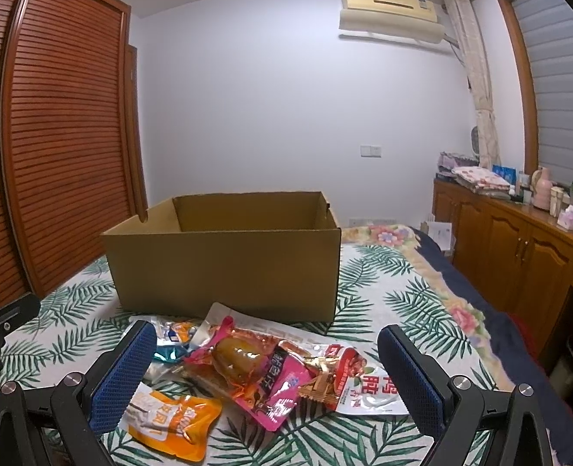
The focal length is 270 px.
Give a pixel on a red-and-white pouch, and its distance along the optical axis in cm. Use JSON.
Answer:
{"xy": [370, 386], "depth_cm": 20.5}

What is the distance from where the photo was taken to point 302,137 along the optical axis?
2.012 m

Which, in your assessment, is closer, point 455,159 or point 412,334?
point 412,334

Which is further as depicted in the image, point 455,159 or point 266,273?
point 455,159

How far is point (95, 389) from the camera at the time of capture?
0.175 ft

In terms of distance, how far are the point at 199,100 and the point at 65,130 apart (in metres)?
1.420

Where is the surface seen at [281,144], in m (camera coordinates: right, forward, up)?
(-0.029, 2.034, 0.706)

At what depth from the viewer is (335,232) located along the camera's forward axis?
0.912 feet

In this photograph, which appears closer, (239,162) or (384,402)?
(384,402)

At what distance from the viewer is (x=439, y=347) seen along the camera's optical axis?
0.255 meters

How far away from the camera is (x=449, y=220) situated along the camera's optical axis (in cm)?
180.8

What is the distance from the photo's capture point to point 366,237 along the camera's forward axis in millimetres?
1349

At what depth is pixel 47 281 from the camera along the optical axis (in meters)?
0.626

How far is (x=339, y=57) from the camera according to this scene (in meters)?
1.776

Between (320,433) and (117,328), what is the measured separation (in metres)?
0.288

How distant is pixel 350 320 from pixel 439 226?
1.900m

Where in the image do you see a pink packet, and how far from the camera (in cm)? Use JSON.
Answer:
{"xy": [265, 375], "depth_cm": 19.8}

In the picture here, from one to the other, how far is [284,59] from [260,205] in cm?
185.9

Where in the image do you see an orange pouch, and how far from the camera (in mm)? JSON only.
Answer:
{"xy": [172, 422], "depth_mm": 160}

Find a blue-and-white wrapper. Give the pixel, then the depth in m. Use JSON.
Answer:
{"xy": [169, 340], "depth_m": 0.255}

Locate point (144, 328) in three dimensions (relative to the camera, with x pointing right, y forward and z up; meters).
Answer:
(-0.057, 0.092, -0.038)
